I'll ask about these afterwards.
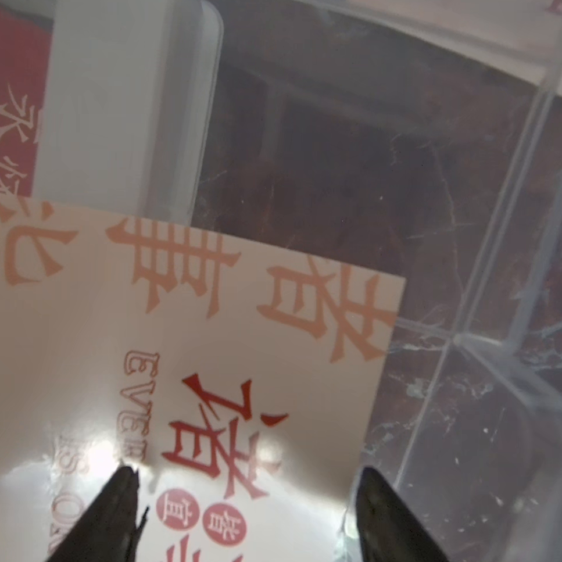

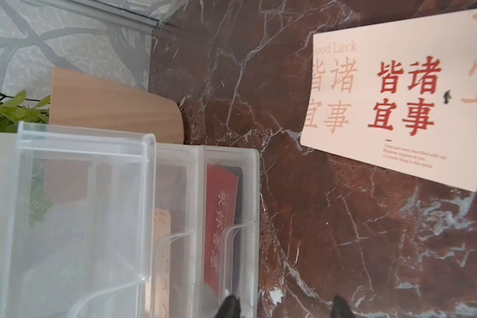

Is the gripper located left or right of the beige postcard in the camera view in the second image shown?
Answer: Left.
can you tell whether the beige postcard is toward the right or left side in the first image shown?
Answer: Left.
